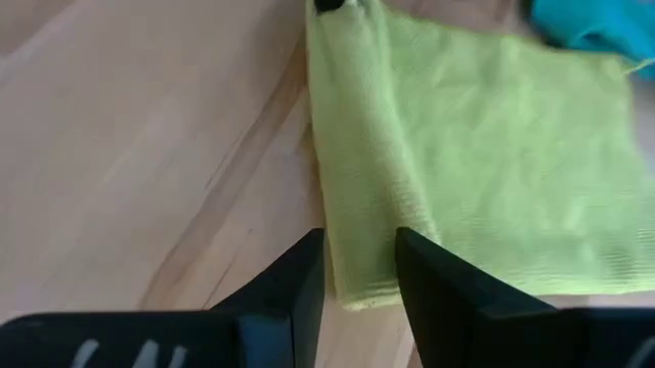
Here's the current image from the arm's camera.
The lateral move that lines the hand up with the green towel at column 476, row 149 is 0.060 m to the right.
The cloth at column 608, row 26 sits 0.233 m from the gripper's fingertips.
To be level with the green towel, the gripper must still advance 0.059 m.
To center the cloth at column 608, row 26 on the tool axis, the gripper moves 0.169 m to the right and 0.078 m up.
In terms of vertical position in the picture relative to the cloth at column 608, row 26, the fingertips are further down.
